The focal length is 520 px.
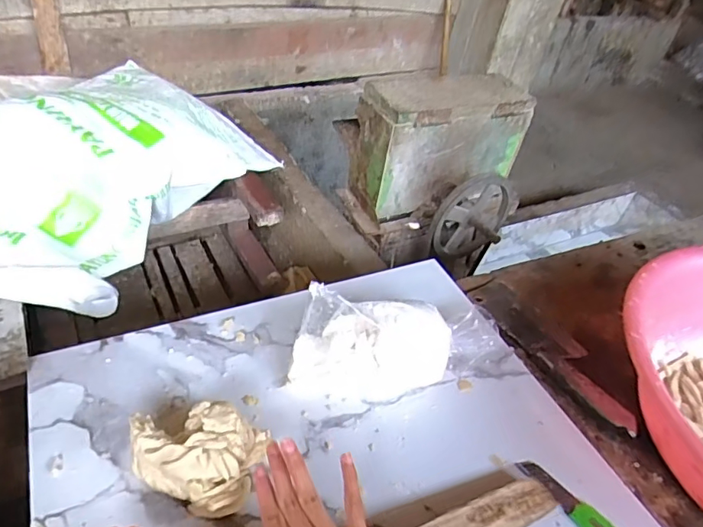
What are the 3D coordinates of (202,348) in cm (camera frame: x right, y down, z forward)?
(-16.1, 9.2, 55.8)

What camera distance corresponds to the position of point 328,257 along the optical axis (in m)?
1.078

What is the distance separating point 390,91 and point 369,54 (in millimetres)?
898

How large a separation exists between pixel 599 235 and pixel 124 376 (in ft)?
7.347

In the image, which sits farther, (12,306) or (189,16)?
(189,16)

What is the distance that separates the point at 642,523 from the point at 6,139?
100.9 cm

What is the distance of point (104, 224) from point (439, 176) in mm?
647

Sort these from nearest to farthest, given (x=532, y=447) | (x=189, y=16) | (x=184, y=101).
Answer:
(x=532, y=447) < (x=184, y=101) < (x=189, y=16)

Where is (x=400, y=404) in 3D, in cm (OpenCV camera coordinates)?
(5.1, 14.6, 53.3)

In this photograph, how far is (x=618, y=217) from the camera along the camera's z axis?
2.271 m

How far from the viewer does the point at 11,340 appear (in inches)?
30.73

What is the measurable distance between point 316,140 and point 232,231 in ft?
2.238

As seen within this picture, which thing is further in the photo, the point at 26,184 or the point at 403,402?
the point at 26,184

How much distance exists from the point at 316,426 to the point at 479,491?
16.2cm

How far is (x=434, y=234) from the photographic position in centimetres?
101.3

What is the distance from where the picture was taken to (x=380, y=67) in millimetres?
1820

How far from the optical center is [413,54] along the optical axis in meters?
1.854

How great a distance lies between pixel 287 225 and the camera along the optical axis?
1240 mm

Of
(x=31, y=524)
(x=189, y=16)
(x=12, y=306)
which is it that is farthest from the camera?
(x=189, y=16)

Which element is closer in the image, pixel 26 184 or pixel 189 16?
pixel 26 184

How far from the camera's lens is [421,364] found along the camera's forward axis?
52.7 cm

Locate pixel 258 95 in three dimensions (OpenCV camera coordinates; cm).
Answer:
(-28.1, -51.0, 156.1)

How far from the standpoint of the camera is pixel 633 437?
532 millimetres
